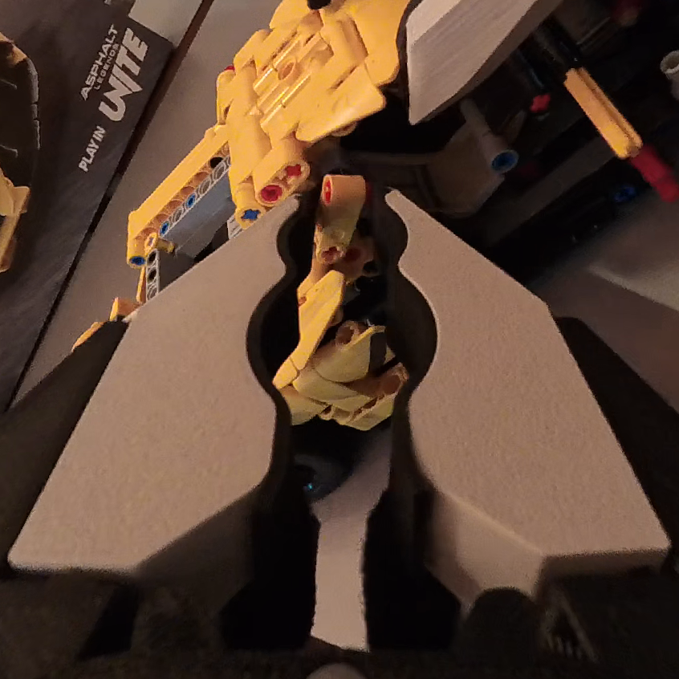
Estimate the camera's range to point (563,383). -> 86 mm.
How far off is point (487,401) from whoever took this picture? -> 83 mm.
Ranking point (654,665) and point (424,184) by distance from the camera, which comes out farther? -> Point (424,184).
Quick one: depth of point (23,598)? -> 65 mm.
